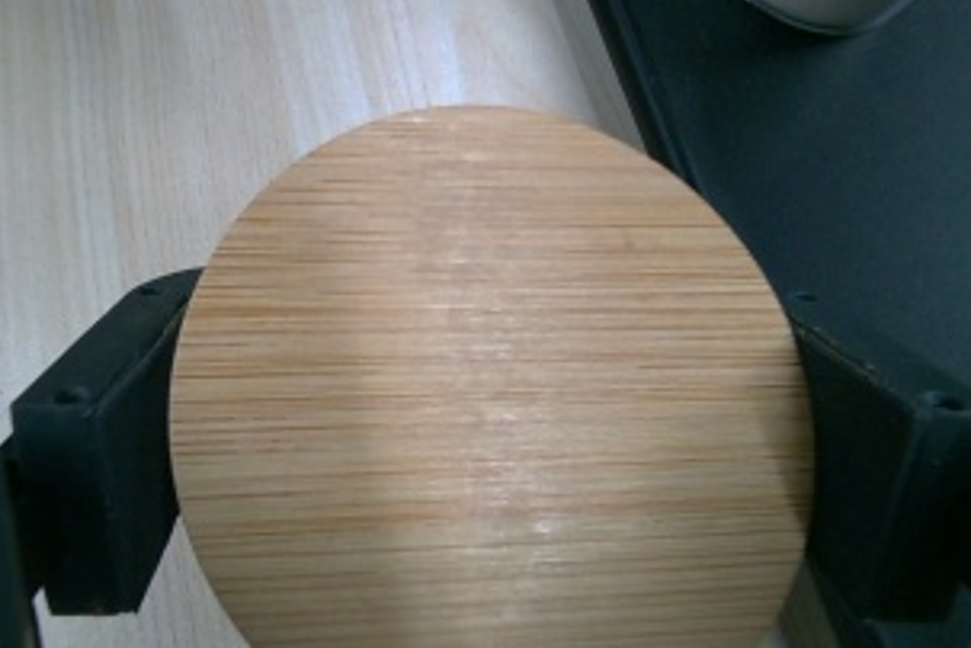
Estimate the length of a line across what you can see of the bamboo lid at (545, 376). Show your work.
Real size ~ 6.9 cm
Edge pixels: (174, 376), (799, 376)
Apparent size = 799 - 174 = 625 px
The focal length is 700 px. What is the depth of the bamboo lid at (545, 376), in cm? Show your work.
Depth = focal length * real size / apparent size = 700 * 6.9 / 625 = 7.7 cm
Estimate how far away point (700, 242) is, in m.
0.079
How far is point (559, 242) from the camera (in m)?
0.077
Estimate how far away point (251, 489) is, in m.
0.071
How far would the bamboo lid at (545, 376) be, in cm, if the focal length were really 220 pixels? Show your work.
Depth = focal length * real size / apparent size = 220 * 6.9 / 625 = 2.4 cm
